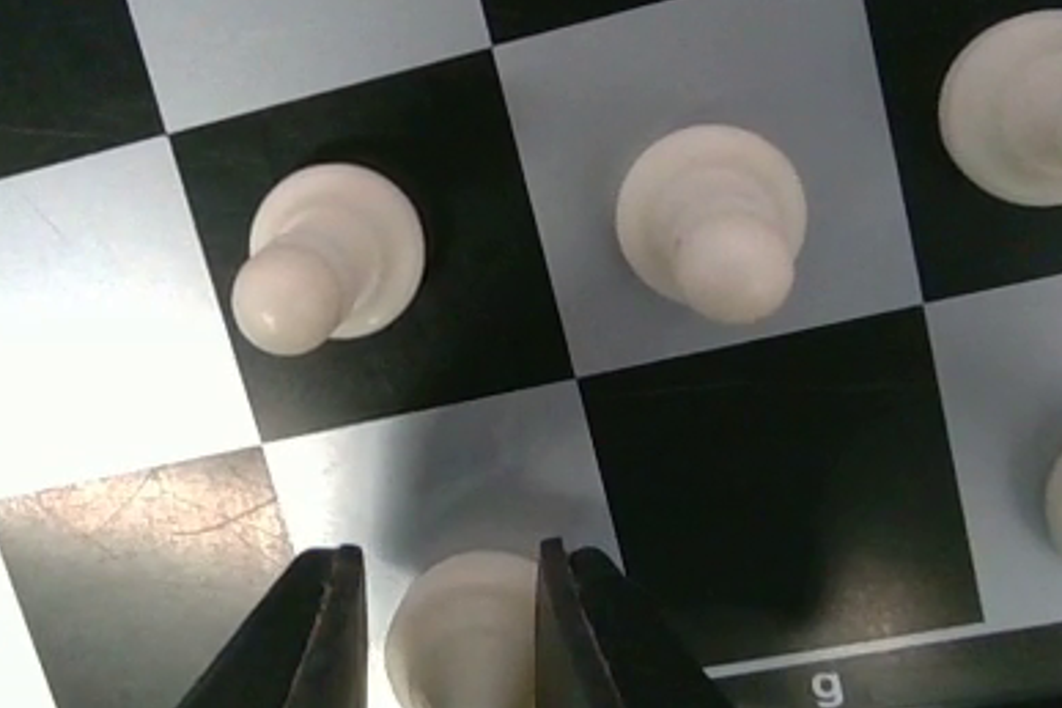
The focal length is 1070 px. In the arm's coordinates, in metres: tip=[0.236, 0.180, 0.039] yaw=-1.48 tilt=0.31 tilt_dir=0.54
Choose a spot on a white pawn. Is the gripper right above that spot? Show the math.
White pawn: at (336, 245)
Going straight down, the gripper lands at: (453, 595)
Offset right in the picture ≈ -0.009 m
Offset up in the picture ≈ 0.034 m
Picture right, in the arm's axes = (cos(yaw), sin(yaw)) = (cos(-1.48), sin(-1.48)) = (0.091, -0.996)
Picture up, in the arm's axes = (-sin(yaw), cos(yaw)) = (0.996, 0.091)
Move = offset right × picture right + offset up × picture up = -0.009 × (0.091, -0.996) + 0.034 × (0.996, 0.091) = (0.033, 0.012) m
Target = tip + move = (0.236, 0.180) + (0.033, 0.012) = (0.269, 0.192) m
Distance to move = √(0.033² + 0.012²) = 0.035 m
Lined up (within 0.02 m)? 0.035 ≥ 0.02, so no
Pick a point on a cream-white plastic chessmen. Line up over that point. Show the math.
Cream-white plastic chessmen: at (1055, 113)
Going straight down, the gripper lands at: (453, 595)
Offset right in the picture ≈ 0.045 m
Offset up in the picture ≈ 0.045 m
Picture right, in the arm's axes = (cos(yaw), sin(yaw)) = (cos(-1.48), sin(-1.48)) = (0.091, -0.996)
Picture up, in the arm's axes = (-sin(yaw), cos(yaw)) = (0.996, 0.091)
Move = offset right × picture right + offset up × picture up = 0.045 × (0.091, -0.996) + 0.045 × (0.996, 0.091) = (0.049, -0.041) m
Target = tip + move = (0.236, 0.180) + (0.049, -0.041) = (0.285, 0.139) m
Distance to move = √(0.049² + (-0.041)²) = 0.064 m
Lined up to begin with (within 0.02 m)? 0.064 ≥ 0.02, so no
